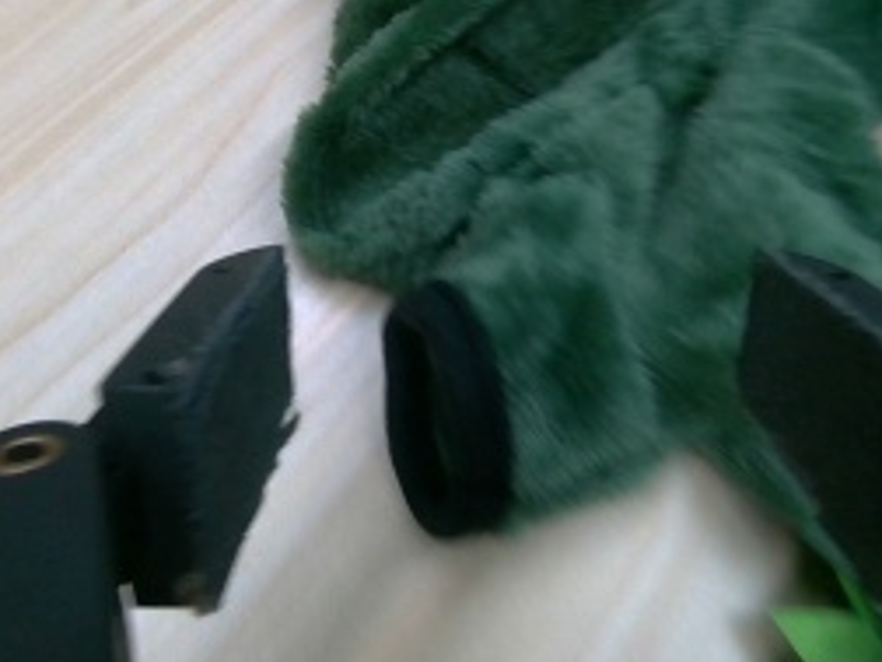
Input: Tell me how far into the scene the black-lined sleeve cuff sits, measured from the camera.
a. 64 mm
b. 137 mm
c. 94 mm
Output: b.
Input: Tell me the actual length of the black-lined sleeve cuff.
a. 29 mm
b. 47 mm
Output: b.
